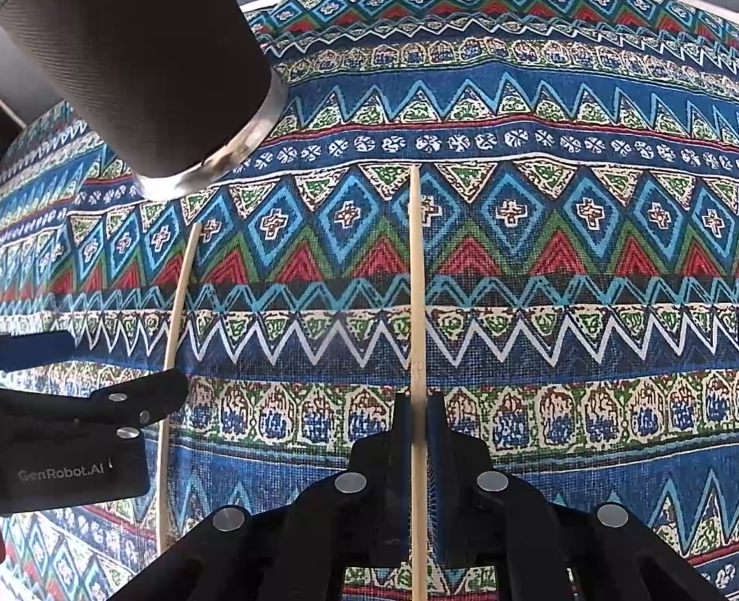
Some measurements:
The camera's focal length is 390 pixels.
[request] camera to the bright patterned tablecloth located at (602, 292) distance pls
[centimetres] Answer in JSON.
[reply] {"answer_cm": 13.9}
[request] Is point (127, 211) less than 10 cm out from the lens? Answer in JSON.
[reply] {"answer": false}
[request] Next: the black cup located at (136, 55) or point (550, 23), which is closer to the camera? Answer in JSON.
[reply] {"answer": "black cup located at (136, 55)"}
[request] Please tell me the depth of point (561, 292) as seen from the camera. [centimetres] Answer in JSON.
[reply] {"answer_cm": 14.2}
[request] At what distance from the camera does point (735, 175) appear? [centimetres] Answer in JSON.
[reply] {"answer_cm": 13.9}
[request] Let me check the distance from the black cup located at (136, 55) to the bright patterned tablecloth located at (602, 292). [centimetres] Answer in JSON.
[reply] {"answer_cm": 22.8}
